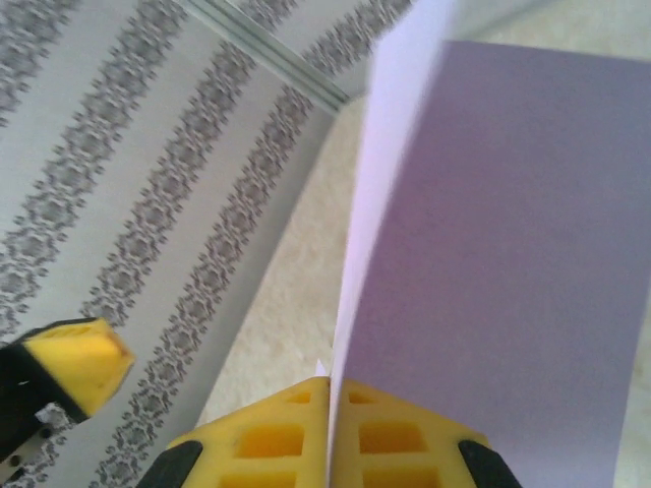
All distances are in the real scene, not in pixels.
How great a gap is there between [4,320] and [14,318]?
12 mm

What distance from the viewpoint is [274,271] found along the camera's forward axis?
2.227 ft

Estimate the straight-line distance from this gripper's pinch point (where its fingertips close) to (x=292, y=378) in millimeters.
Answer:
416

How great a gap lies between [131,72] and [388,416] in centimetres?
73.7

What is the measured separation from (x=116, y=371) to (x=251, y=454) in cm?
19.1

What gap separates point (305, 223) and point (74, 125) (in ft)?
1.281

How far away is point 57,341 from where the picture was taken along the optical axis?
0.741 ft

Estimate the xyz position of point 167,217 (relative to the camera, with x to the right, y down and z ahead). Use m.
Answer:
(-0.273, -0.054, 0.689)

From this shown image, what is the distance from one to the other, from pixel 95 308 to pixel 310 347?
15.37 inches

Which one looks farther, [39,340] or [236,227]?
[236,227]

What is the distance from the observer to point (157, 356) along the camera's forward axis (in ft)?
2.269

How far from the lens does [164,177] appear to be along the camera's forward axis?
683mm

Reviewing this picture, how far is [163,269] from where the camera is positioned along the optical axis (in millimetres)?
690

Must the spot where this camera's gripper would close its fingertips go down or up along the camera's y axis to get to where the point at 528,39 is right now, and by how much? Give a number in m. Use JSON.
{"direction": "up", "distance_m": 0.248}

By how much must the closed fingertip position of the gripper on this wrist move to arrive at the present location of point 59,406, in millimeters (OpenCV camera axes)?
(-157, 58, 139)

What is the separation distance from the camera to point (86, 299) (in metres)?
0.638

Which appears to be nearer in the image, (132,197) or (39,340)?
(39,340)

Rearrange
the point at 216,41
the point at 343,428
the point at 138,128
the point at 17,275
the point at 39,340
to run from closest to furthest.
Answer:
the point at 343,428
the point at 39,340
the point at 17,275
the point at 138,128
the point at 216,41

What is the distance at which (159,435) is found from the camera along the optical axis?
700mm

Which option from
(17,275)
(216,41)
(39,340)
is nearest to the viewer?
(39,340)

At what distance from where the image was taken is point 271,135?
2.518 feet

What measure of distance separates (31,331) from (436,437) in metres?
0.270

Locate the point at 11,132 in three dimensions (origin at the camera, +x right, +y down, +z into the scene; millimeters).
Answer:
(-460, -170, 580)

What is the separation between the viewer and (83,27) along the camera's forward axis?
61.4 cm

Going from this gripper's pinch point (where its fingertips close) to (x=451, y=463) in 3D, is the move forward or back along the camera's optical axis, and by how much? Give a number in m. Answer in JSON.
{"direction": "back", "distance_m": 0.035}

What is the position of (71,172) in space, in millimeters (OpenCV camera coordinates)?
(-396, -119, 618)

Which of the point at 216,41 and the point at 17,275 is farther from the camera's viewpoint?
the point at 216,41
